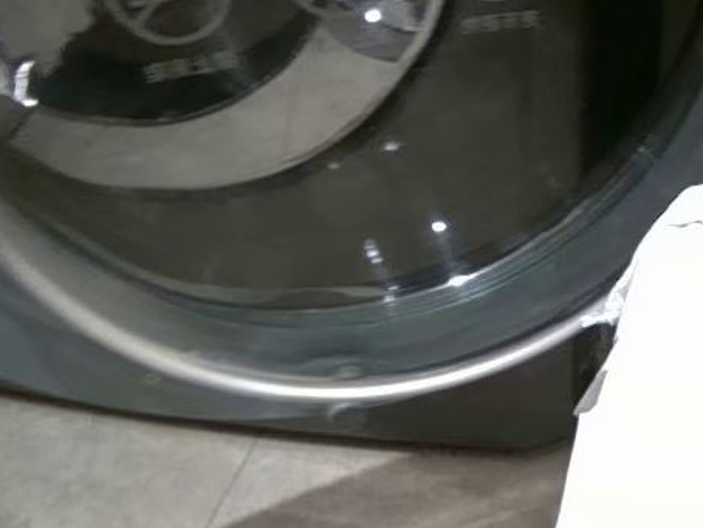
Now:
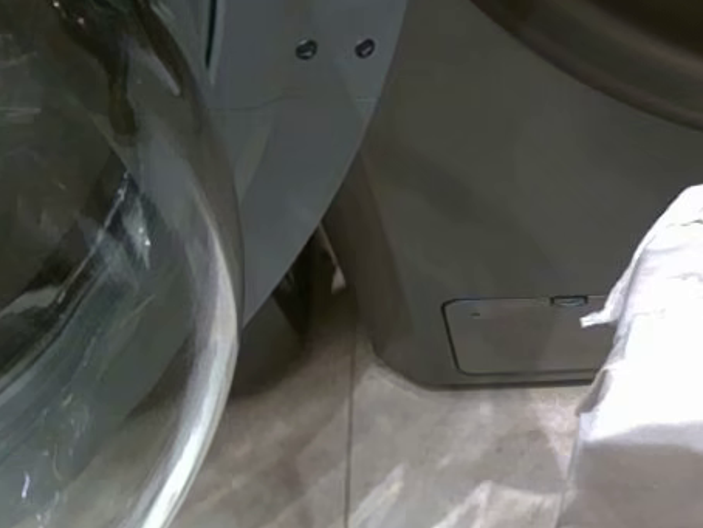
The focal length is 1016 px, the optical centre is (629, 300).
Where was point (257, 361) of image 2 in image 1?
[542, 427]
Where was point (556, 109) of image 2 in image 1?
out of view
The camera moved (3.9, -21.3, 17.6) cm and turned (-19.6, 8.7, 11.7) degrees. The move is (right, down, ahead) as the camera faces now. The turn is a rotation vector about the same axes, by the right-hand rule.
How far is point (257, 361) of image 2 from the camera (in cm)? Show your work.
In image 1: (542, 427)
Lens distortion: small
Corrected for the turn = (542, 427) rotated by (19.6, -8.7, -11.7) degrees = (373, 108)
Shift in y = 108 - 361 = -253 px
Pixels from centre = 108 - 300 = -192 px
Depth = (focal length * move down - pixels from centre * move ahead) / shift = (1016 * (-21.3) - (-192) * 17.6) / (-253) = (-21640.8 - (-3379.2)) / (-253) = -18261.6 / (-253) = 72.2 cm
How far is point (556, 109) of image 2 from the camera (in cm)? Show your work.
In image 1: out of view, so can't triangulate
Depth by eye ~ 48.5 cm
